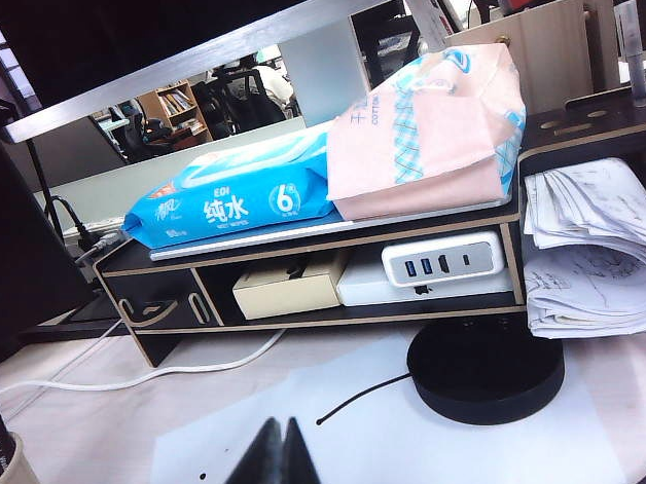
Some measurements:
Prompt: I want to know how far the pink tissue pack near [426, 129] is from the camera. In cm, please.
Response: 28.3 cm

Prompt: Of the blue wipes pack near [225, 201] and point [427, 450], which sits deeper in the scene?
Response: the blue wipes pack near [225, 201]

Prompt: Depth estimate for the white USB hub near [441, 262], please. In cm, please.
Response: 31.0 cm

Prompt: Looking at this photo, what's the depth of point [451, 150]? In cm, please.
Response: 26.9 cm

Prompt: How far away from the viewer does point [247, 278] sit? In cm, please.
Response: 39.5 cm

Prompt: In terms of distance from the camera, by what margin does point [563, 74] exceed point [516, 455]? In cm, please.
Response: 17.4 cm

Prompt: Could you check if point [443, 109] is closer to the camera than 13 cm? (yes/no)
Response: no

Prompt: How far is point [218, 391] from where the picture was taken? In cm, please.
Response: 40.0 cm

